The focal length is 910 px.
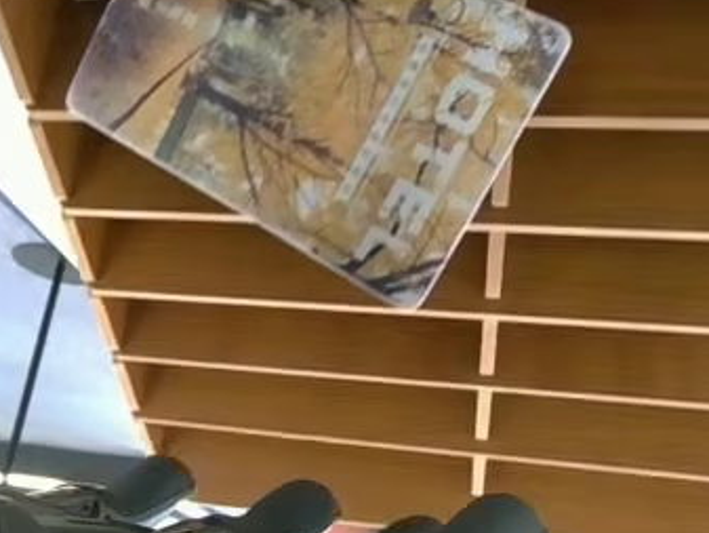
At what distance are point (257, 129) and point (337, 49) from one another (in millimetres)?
21

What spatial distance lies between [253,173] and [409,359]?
0.086 m

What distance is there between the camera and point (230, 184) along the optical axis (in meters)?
0.171

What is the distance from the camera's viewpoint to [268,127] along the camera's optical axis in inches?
6.66

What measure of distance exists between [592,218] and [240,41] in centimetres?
7.6

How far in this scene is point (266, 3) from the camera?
170 mm

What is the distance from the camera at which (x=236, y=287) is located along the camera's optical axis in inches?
8.44

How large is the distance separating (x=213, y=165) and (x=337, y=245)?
3.0 centimetres

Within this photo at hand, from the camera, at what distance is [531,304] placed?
20.5 cm

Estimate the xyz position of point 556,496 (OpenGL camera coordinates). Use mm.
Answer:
(58, -67, -266)

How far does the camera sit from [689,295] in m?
0.201

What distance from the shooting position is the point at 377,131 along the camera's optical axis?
0.163 meters

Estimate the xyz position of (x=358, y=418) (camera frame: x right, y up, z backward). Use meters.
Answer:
(0.001, -0.043, -0.259)

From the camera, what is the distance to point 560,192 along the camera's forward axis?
188mm

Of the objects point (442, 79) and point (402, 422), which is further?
point (402, 422)

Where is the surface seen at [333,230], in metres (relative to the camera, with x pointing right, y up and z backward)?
(-0.004, 0.006, -0.164)

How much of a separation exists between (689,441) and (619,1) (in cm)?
12.0

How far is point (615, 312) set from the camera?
0.660 ft
